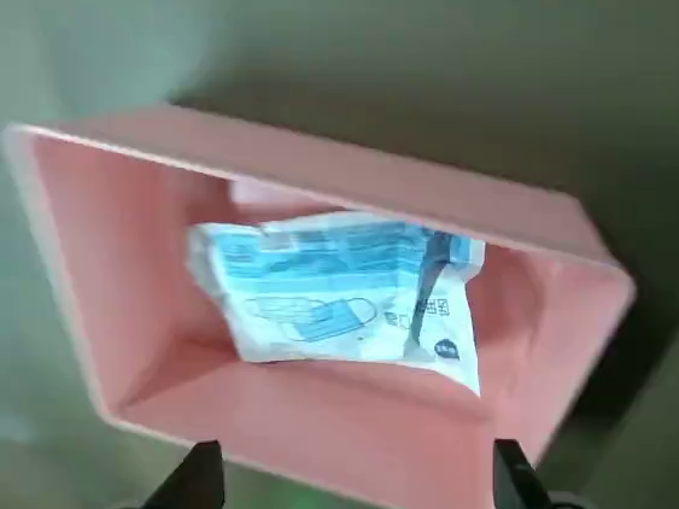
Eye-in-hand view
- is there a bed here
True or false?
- False.
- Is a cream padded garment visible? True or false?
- False.
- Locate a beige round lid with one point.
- The camera can't see the beige round lid from here.
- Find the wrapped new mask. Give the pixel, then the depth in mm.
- (338, 291), 347mm
